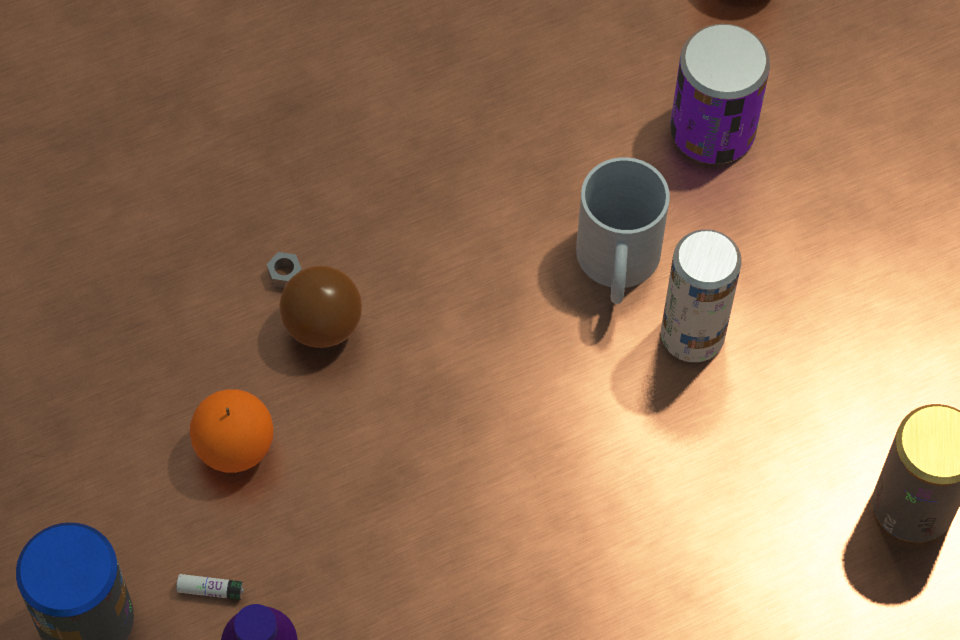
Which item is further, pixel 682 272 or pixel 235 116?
pixel 235 116

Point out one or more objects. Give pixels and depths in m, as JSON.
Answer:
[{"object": "mug", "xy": [622, 207], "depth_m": 1.989}, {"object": "can", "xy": [921, 475], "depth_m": 1.765}]

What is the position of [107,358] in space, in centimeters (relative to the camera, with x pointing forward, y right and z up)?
(193.7, -30.4, -3.1)

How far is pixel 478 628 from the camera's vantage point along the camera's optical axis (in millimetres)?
1832

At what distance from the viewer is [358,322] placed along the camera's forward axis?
1921mm

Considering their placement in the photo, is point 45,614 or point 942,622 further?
point 942,622

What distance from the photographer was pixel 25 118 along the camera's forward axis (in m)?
2.044

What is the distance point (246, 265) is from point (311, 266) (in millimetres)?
54

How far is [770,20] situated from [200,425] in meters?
0.637

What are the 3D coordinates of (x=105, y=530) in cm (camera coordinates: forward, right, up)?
(186.7, -29.5, -16.6)

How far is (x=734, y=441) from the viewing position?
190.8cm

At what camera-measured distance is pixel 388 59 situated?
207.5 cm

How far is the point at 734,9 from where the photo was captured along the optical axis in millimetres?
2103

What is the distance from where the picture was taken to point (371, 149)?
2.032 meters

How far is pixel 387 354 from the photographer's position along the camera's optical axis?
194.1 centimetres

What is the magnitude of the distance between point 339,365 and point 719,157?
371 mm

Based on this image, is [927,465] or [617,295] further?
[617,295]

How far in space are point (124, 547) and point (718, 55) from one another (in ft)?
2.046
